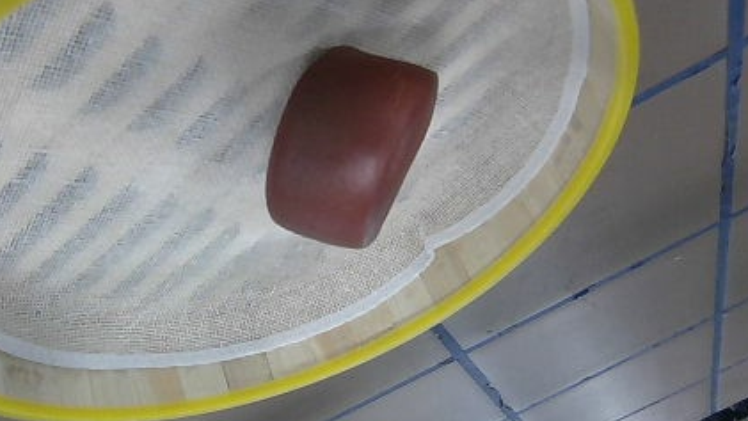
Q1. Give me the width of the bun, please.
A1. 4.2 centimetres, roughly.

